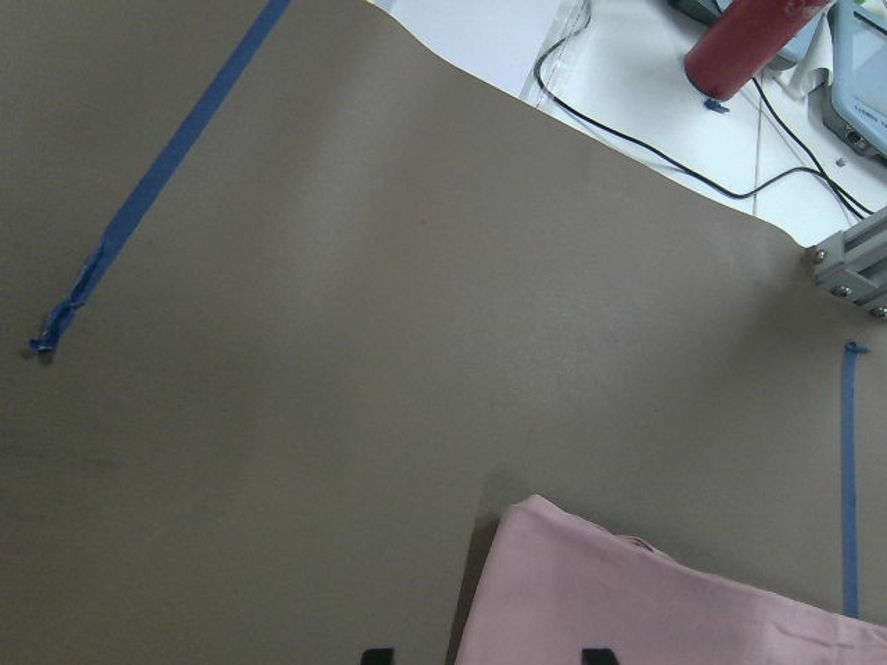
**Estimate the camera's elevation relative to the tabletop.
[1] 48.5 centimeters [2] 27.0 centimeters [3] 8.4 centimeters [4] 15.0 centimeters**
[2]

